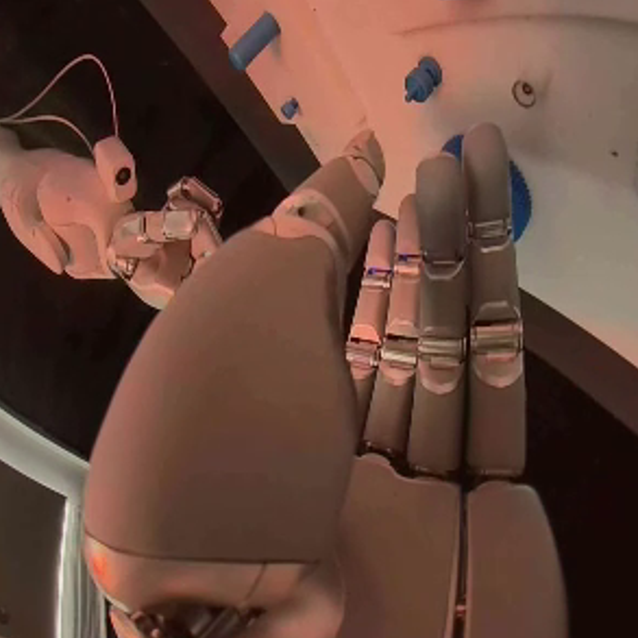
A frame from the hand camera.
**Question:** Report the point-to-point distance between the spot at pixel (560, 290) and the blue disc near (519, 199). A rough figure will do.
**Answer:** The distance is about 8cm.

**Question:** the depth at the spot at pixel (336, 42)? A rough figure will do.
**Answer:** I'd say 15cm.

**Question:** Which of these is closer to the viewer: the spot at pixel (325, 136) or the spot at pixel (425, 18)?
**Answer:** That would be the spot at pixel (425, 18).

